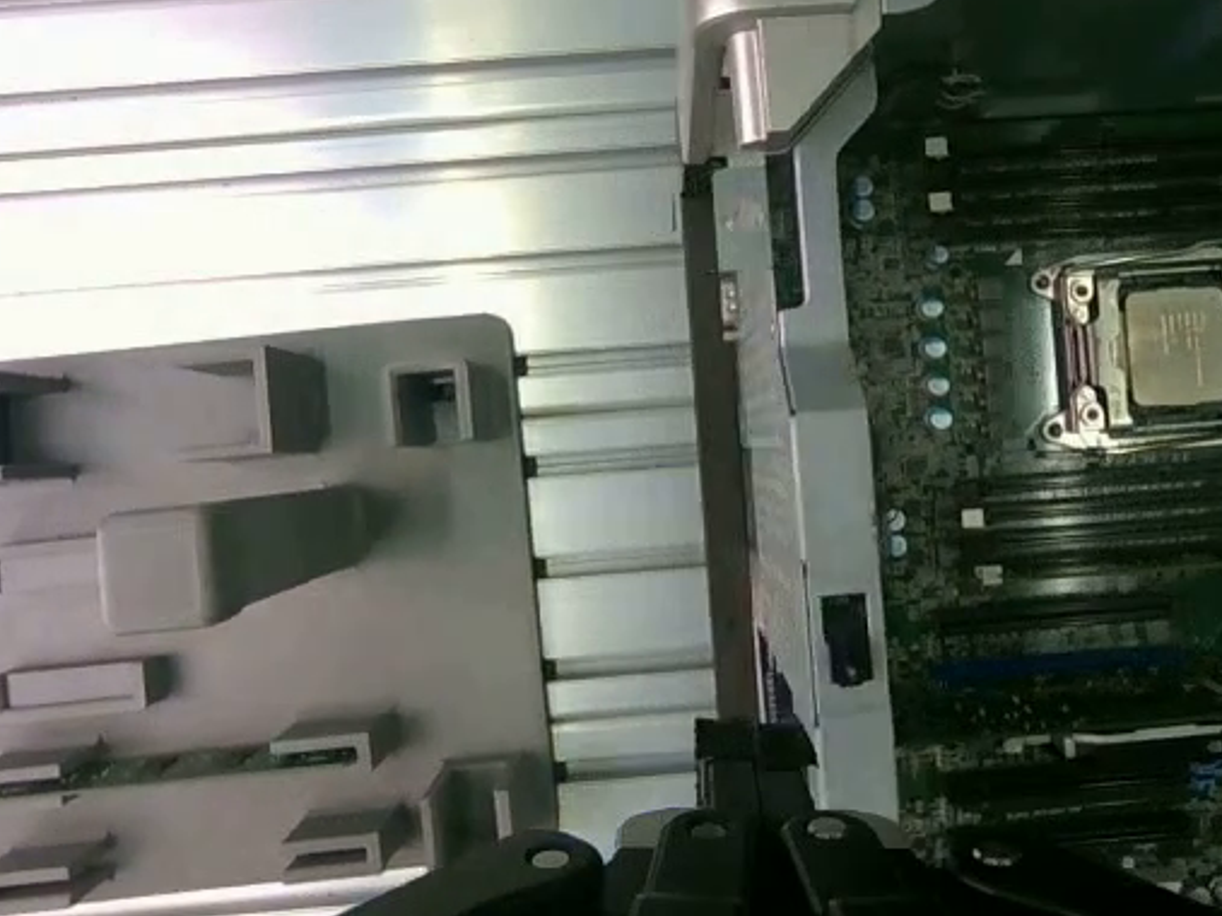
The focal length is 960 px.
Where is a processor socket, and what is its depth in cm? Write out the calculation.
Pixel: (1167, 336)
Opposite edges: (1157, 252), (1176, 444)
Apparent span = sqrt((1176 - 1157)^2 + (444 - 252)^2) = 193 px
True span: about 7.3 cm
Depth = focal length * true span / apparent span = 960 * 7.3 / 193 = 36.3 cm
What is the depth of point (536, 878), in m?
0.099
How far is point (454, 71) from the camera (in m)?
0.378
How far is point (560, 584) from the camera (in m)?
0.371
